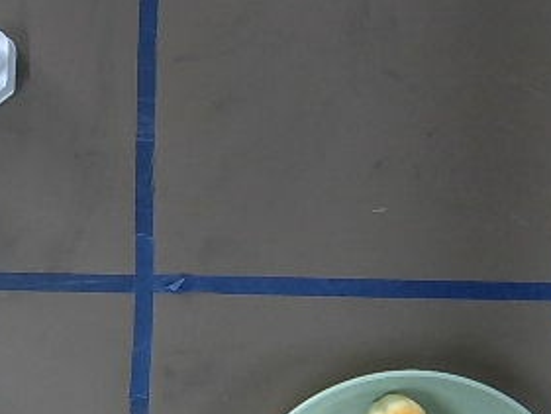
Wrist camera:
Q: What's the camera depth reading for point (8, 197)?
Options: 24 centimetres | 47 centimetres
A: 47 centimetres
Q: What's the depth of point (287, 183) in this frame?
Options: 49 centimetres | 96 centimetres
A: 49 centimetres
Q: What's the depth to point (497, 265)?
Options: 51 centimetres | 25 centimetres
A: 51 centimetres
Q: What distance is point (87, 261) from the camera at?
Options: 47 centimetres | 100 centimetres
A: 47 centimetres
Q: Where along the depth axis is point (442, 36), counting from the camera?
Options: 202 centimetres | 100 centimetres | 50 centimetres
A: 50 centimetres
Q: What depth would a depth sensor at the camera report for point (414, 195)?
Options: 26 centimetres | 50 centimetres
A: 50 centimetres
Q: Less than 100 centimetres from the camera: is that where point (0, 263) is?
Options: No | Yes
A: Yes
